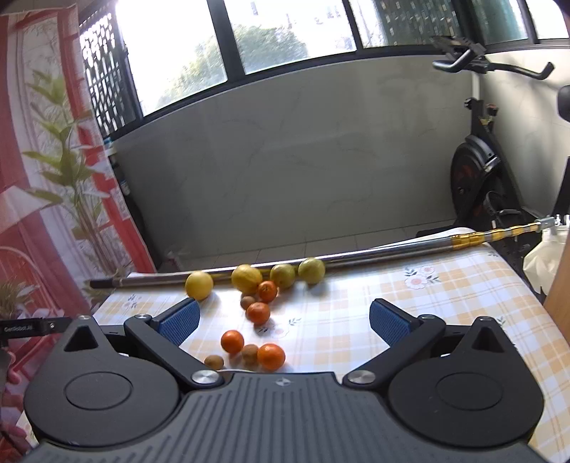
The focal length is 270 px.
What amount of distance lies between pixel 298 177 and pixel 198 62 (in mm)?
974

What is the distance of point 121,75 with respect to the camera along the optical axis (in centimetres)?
142.6

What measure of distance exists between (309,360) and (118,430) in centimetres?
32.9

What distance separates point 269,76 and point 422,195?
1081 millimetres

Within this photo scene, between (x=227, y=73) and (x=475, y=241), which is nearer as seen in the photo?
(x=475, y=241)

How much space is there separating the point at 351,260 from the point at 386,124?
3.420 feet

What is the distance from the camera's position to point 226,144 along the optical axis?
140.4cm

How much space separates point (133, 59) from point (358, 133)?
162.4 cm

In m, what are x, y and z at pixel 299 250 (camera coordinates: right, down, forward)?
(0.095, 0.083, 1.567)

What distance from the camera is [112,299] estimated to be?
23.35 inches

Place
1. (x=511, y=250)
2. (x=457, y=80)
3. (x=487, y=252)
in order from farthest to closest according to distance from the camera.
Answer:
(x=457, y=80) → (x=511, y=250) → (x=487, y=252)

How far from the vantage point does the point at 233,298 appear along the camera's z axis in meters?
0.49

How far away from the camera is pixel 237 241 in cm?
168.7

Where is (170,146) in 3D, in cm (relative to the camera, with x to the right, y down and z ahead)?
(-68.9, -54.3, 145.7)

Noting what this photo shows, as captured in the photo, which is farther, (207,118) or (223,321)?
(207,118)

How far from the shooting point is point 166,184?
1.57m

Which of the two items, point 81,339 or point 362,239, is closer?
point 81,339

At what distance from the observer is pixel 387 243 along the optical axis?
138.6 centimetres

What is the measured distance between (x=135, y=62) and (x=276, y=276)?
6.163 ft

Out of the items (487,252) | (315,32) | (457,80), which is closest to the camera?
(487,252)

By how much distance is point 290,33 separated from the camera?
1190 mm

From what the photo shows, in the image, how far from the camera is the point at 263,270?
52.7 centimetres

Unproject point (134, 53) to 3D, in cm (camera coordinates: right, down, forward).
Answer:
(-105.2, -128.9, 132.5)
